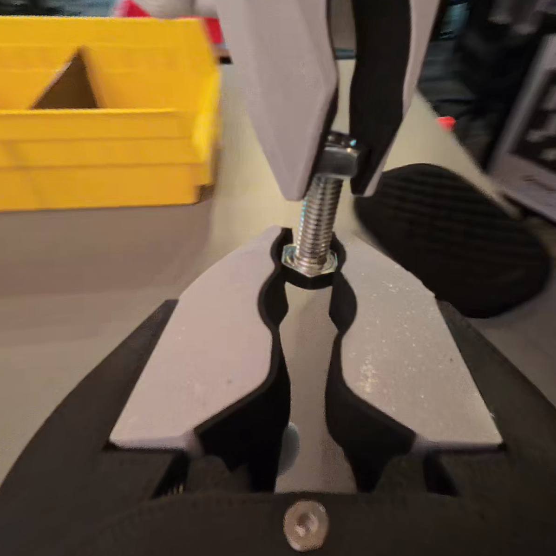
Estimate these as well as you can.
Q: Which has more distance from the camera: pixel <55, 102> or pixel <403, 296>?
A: Pixel <55, 102>.
Q: Not the pixel distance, the real one: how far is pixel <206, 222> from pixel <403, 296>? Measure in centimeters.
A: 29.0 cm.
Q: Depth of pixel <387, 4> from the viewer? Measure in centimeters.
A: 8.3 cm.
Q: Depth ordering question: pixel <365, 316> in front of pixel <206, 222> relative to the camera?
A: Yep.
Q: between pixel <260, 341> and pixel <109, 44> which is further from camera
A: Pixel <109, 44>.
Q: If you measured straight from pixel <55, 102> to pixel <365, 316> with a ruler, what would you get? Measure in centimeters.
A: 41.3 cm.
